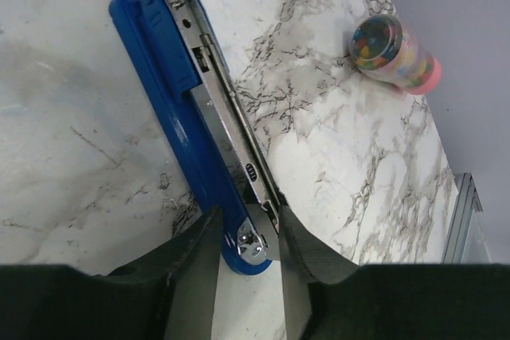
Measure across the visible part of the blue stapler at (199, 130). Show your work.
Physical size ≈ 3.9 cm
Opposite edges: (170, 144), (243, 110)
Size in the image = √((243 − 170)² + (144 − 110)²) = 81 px
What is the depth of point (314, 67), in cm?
23.5
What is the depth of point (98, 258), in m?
0.124
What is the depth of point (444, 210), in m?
0.427
